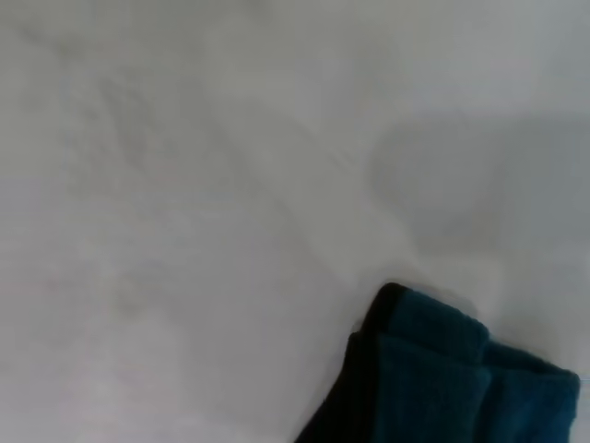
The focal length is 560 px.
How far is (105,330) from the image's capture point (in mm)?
196

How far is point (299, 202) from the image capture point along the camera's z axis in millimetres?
207

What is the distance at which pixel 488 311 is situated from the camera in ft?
0.71

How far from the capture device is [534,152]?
0.23 metres

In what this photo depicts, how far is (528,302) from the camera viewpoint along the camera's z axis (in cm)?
22.0

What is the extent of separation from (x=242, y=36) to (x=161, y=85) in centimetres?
3.4

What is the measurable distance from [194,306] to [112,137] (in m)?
0.07

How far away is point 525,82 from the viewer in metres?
0.23

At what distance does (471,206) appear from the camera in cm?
21.8

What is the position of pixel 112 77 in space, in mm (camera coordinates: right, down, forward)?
(-66, -51, 196)

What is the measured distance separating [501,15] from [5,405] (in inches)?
9.19

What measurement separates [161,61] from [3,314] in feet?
0.34

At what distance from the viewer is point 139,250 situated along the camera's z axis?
0.650 feet

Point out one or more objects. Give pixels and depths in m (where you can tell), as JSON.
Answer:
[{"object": "bare table", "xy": [185, 232], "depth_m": 0.200}, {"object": "rag", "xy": [442, 378]}]

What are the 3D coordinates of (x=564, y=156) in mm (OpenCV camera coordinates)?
(106, -27, 227)
